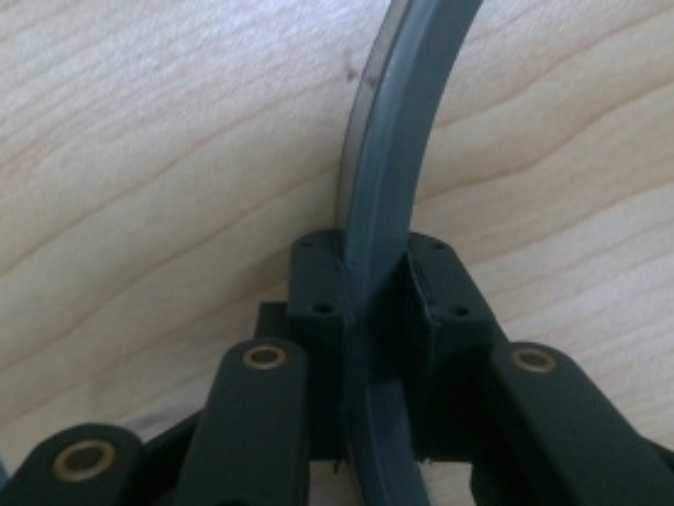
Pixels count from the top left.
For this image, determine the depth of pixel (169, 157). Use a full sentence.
Pixel (169, 157) appears at a camera distance of 0.105 metres.
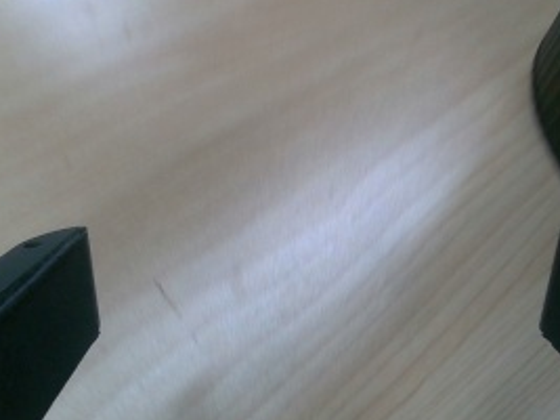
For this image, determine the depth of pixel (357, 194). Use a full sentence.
Pixel (357, 194) appears at a camera distance of 0.190 metres.
